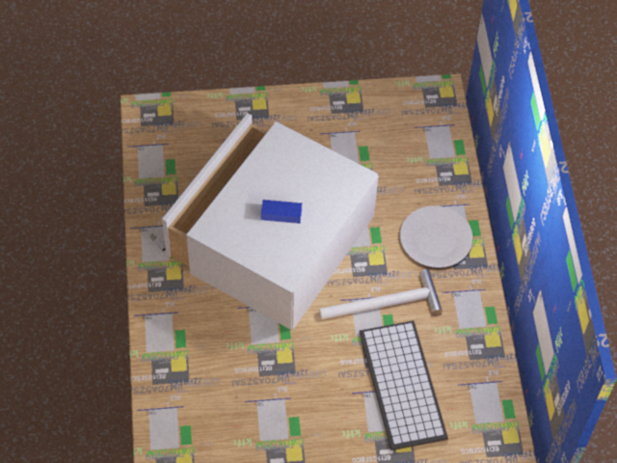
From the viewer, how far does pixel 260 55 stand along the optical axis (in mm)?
4609

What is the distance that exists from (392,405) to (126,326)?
3.615 ft

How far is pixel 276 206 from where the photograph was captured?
10.790ft

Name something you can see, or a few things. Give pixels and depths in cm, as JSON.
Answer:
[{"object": "plate", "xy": [436, 236], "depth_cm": 348.8}, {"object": "hammer", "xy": [390, 300], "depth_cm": 336.9}]

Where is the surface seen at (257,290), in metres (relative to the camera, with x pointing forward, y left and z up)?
(3.292, 0.114, -0.134)

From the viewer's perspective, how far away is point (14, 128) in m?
4.435

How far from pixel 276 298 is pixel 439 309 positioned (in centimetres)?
38.5

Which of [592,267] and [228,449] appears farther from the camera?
[592,267]

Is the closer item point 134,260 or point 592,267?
point 134,260

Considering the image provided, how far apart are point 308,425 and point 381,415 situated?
16.5cm

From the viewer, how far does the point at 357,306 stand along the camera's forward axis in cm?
335.8

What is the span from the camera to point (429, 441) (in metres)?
3.194

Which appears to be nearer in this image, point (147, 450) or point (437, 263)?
point (147, 450)

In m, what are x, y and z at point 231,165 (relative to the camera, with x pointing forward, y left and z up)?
(3.491, 0.184, 0.158)

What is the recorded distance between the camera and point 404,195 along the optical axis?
3554 millimetres

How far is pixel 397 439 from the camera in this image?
3190 mm

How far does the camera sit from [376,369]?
129.12 inches

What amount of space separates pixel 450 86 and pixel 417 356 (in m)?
0.797
